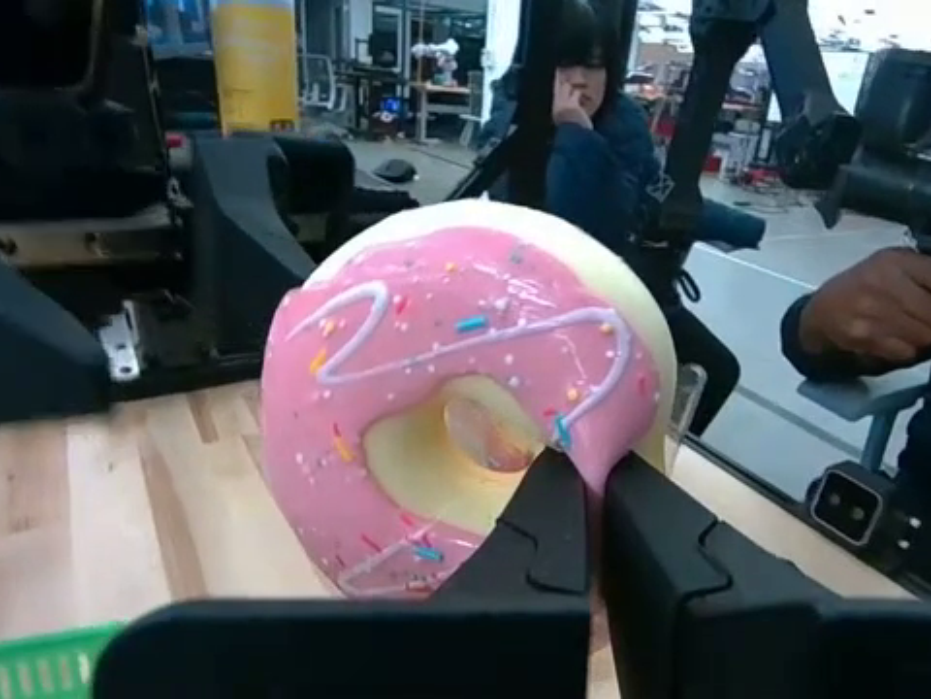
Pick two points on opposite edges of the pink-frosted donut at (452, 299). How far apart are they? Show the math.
True span: about 7.0 cm
Opposite edges: (270, 486), (632, 274)
Apparent span = sqrt((632 - 270)^2 + (486 - 274)^2) = 420 px
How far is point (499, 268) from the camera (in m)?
0.09
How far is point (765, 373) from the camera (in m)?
2.40
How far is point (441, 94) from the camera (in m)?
4.93
